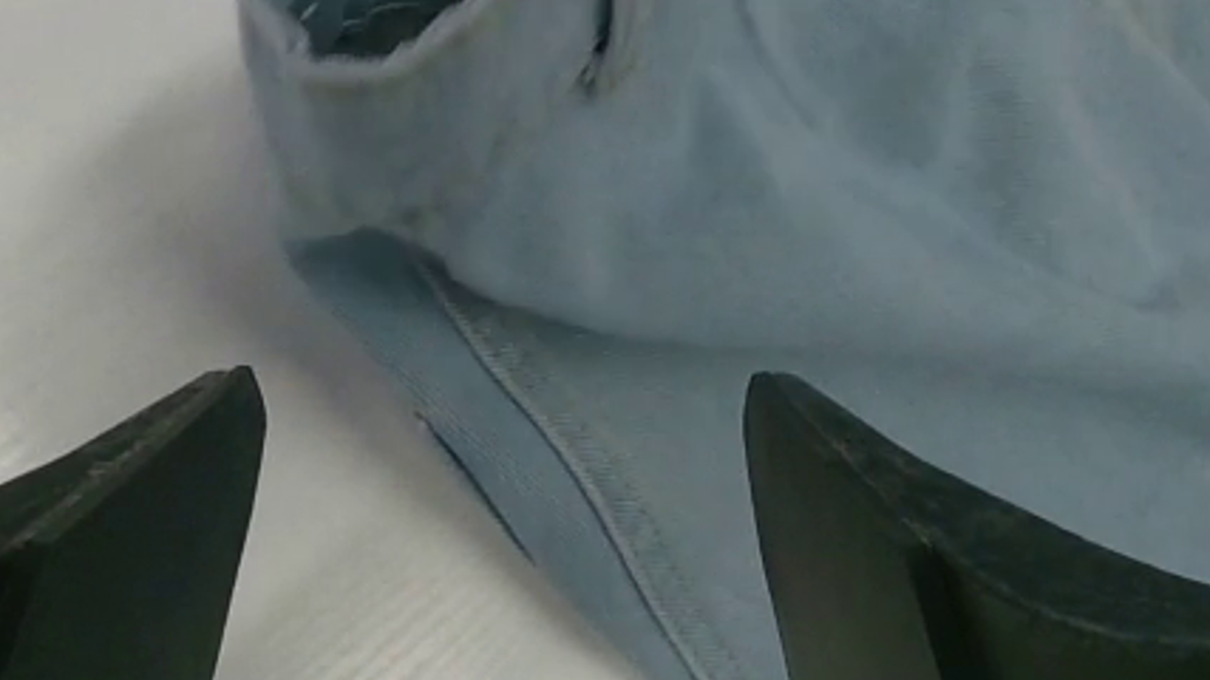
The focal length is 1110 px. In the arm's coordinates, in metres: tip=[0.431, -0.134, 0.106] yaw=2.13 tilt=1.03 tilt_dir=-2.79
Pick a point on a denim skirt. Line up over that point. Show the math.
Denim skirt: at (962, 89)
Where the gripper would land: (380, 393)
Error right in the image ~ 0.140 m
Error up in the image ~ 0.073 m
Image right, in the arm's axes = (cos(yaw), sin(yaw)) = (cos(2.13), sin(2.13)) = (-0.531, 0.848)
Image up, in the arm's axes = (-sin(yaw), cos(yaw)) = (-0.848, -0.531)
Move = error right * image right + error up * image up = 0.140 * (-0.531, 0.848) + 0.073 * (-0.848, -0.531) = (-0.136, 0.080) m
Target = tip + move = (0.431, -0.134) + (-0.136, 0.080) = (0.295, -0.054) m
Distance to move = sqrt((-0.136)**2 + 0.080**2) = 0.158 m
Already lined up (within 0.02 m)? 0.158 >= 0.02, so no
